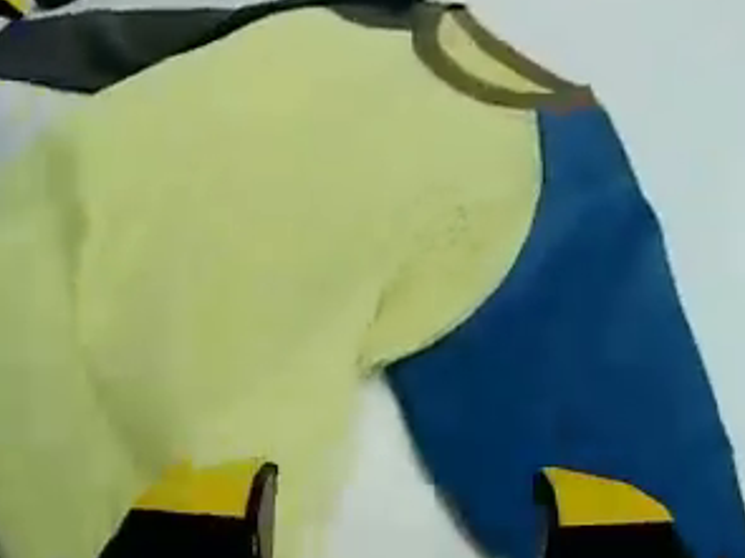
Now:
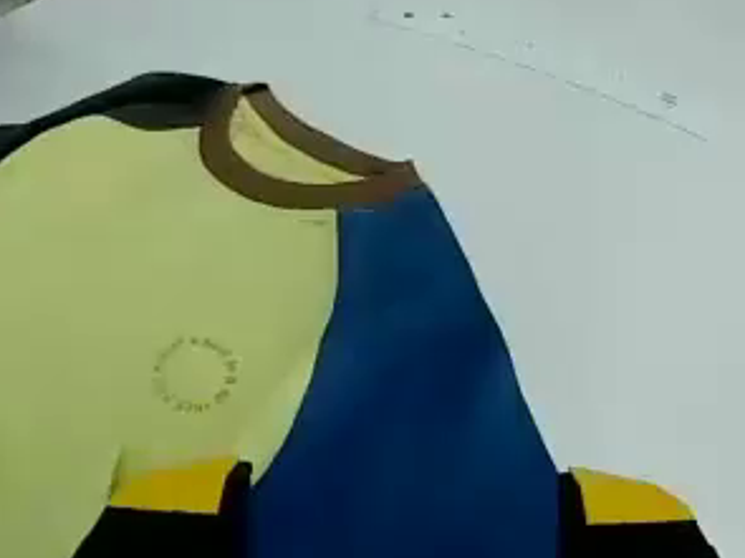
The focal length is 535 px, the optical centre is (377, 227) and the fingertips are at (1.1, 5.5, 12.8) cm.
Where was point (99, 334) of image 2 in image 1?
[342, 183]
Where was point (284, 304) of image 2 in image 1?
[499, 177]
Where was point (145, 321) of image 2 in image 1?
[380, 179]
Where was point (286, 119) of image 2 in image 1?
[486, 35]
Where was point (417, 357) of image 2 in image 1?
[602, 229]
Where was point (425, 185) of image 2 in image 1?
[600, 105]
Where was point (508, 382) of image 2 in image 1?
[661, 260]
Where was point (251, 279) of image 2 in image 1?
[472, 153]
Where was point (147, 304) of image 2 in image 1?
[385, 163]
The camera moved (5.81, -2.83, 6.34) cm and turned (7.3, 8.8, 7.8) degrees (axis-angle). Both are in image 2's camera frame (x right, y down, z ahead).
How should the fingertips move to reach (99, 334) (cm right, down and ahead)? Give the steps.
Same point in image 1: (342, 183)
Lens distortion: too large to triangulate
Depth by eye ≈ 20.2 cm
Right of the camera ≈ -11.8 cm
Down from the camera ≈ 4.6 cm
From the fingertips = (right, down, depth) − fingertips = (-11.8, 4.6, 20.2) − (1.1, 5.5, 12.8) = (-12.9, -0.9, 7.4) cm
Would the fingertips close on that exact spot? no
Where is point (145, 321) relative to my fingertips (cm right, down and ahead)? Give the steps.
Same point in image 1: (380, 179)
Lens distortion: too large to triangulate
Depth by eye ≈ 20.6 cm
Right of the camera ≈ -9.7 cm
Down from the camera ≈ 3.9 cm
From the fingertips = (right, down, depth) − fingertips = (-9.7, 3.9, 20.6) − (1.1, 5.5, 12.8) = (-10.8, -1.6, 7.8) cm
Would the fingertips close on that exact spot? no
